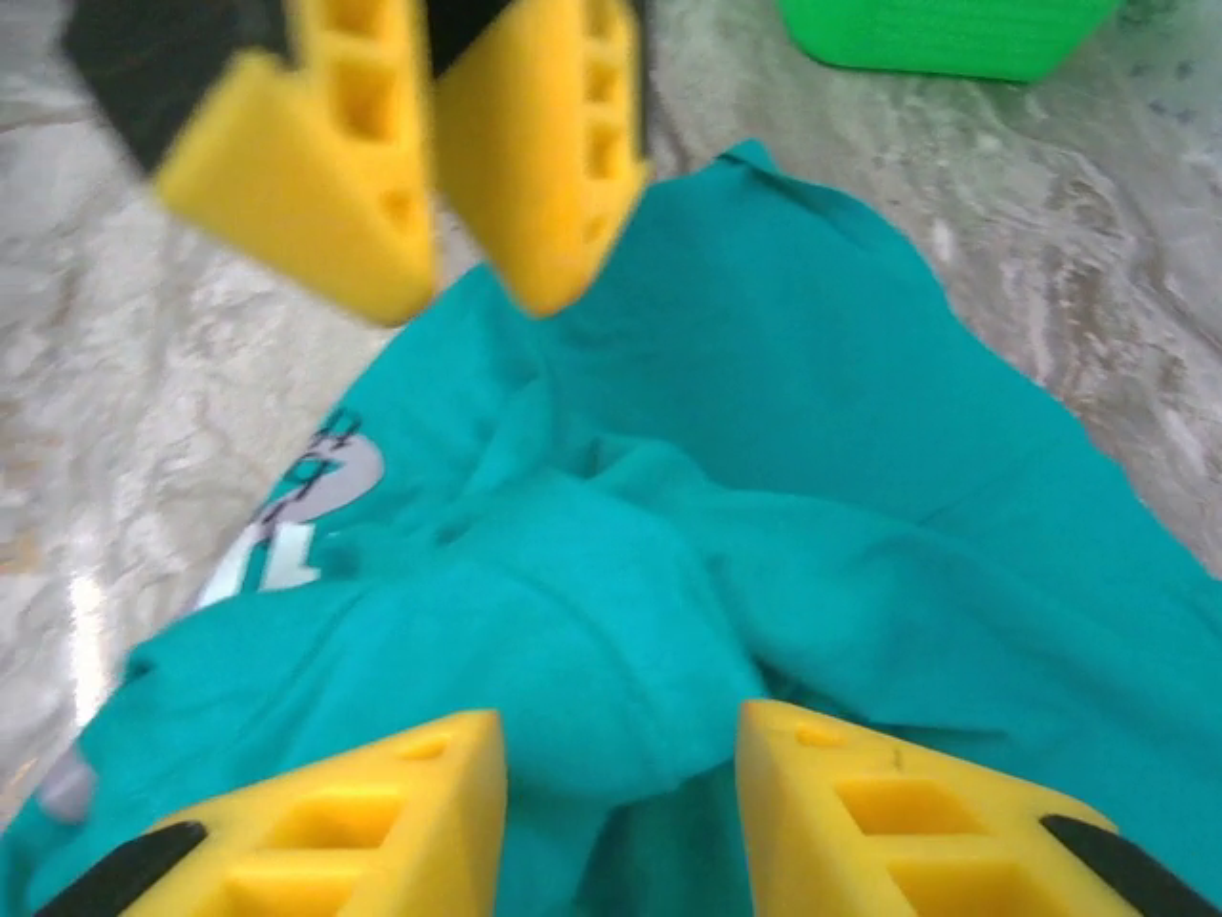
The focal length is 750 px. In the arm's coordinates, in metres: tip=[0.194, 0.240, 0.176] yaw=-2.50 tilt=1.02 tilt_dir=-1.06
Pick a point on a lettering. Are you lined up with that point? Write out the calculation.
Lettering: pixel (308, 505)
Where the gripper would land if lowered straight down: (580, 784)
Error right in the picture ≈ -0.079 m
Error up in the picture ≈ 0.104 m
Picture right, in the arm's axes = (cos(yaw), sin(yaw)) = (cos(-2.50), sin(-2.50)) = (-0.801, -0.598)
Picture up, in the arm's axes = (-sin(yaw), cos(yaw)) = (0.598, -0.801)
Move = error right · picture right + error up · picture up = -0.079 · (-0.801, -0.598) + 0.104 · (0.598, -0.801) = (0.125, -0.036) m
Target = tip + move = (0.194, 0.240) + (0.125, -0.036) = (0.319, 0.204) m
Distance to move = √(0.125² + (-0.036)²) = 0.130 m
Lined up (within 0.02 m)? 0.130 ≥ 0.02, so no
